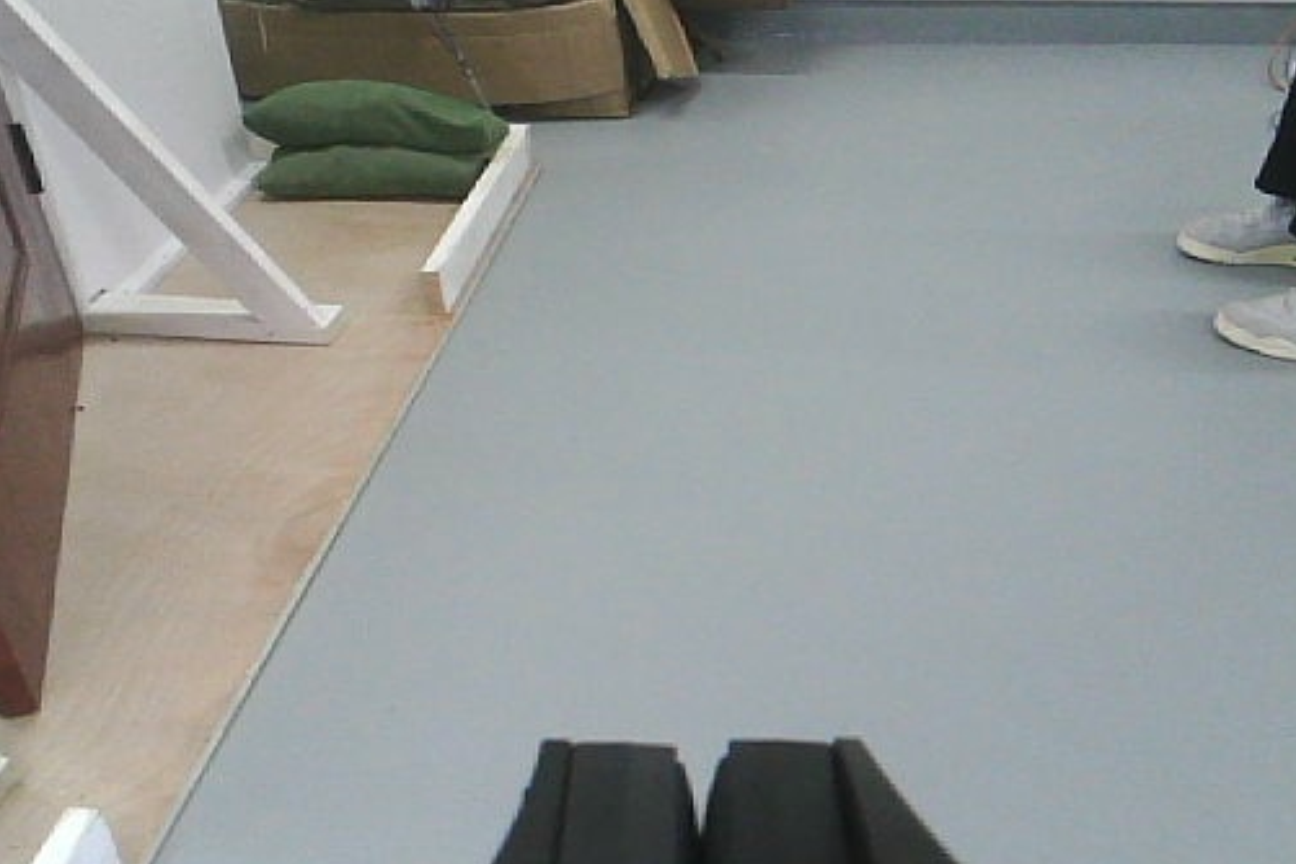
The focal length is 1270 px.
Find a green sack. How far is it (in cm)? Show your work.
Pixel: (342, 109)
Edges: (244, 109), (505, 121)
Size in the image = √((505 - 244)² + (121 - 109)²) = 261 px
Physical size ≈ 49.0 cm
Depth = focal length · physical size / size in the image = 1270 · 49.0 / 261 = 238.4 cm
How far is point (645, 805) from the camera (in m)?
0.12
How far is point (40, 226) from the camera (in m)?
1.89
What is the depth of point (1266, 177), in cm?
207.8
